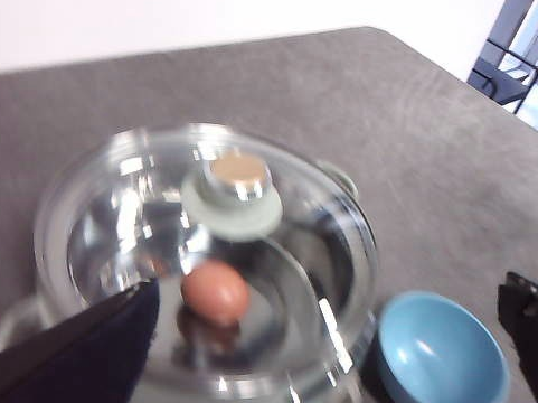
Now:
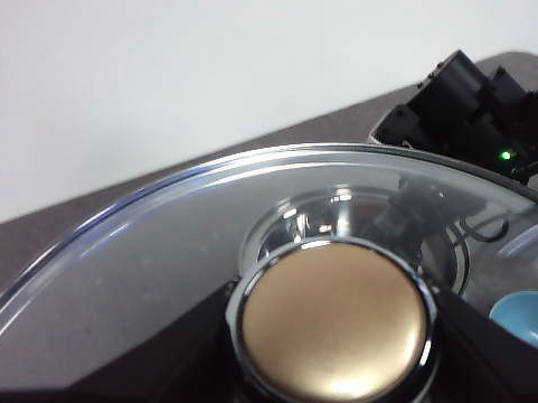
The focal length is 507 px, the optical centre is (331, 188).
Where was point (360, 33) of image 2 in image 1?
out of view
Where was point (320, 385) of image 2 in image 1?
moved
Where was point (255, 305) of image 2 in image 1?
moved
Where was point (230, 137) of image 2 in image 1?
[29, 60]
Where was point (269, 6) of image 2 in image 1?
out of view
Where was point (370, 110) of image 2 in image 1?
[224, 60]
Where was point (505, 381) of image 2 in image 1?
on the gripper
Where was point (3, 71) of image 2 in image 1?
out of view
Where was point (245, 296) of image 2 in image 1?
moved
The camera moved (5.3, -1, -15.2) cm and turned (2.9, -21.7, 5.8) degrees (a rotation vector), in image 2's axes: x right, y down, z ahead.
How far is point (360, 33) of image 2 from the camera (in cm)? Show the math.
Same point in image 1: out of view, so can't triangulate
Depth ~ 96.9 cm
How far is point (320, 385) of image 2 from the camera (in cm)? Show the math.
Same point in image 1: it moved, so can't triangulate
Depth ~ 8.8 cm
